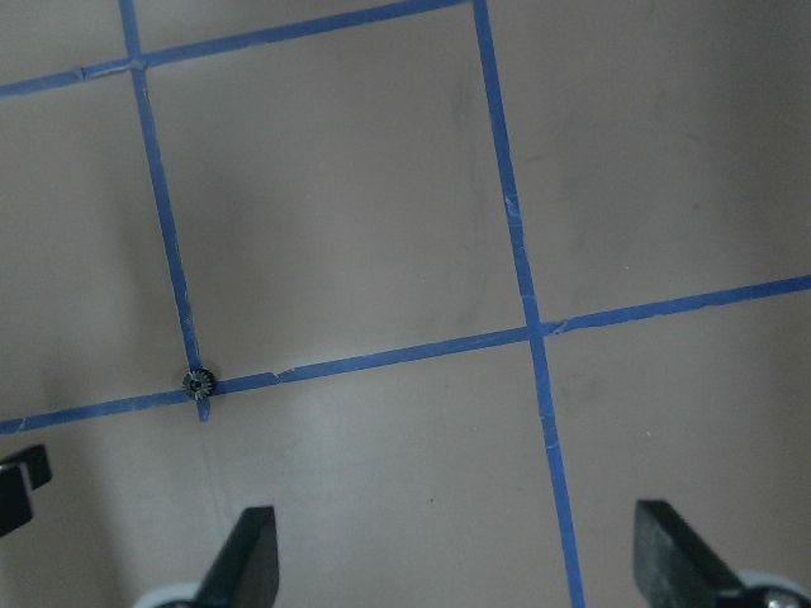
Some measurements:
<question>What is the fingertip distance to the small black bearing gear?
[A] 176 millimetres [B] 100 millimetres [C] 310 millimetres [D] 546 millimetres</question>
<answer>[C] 310 millimetres</answer>
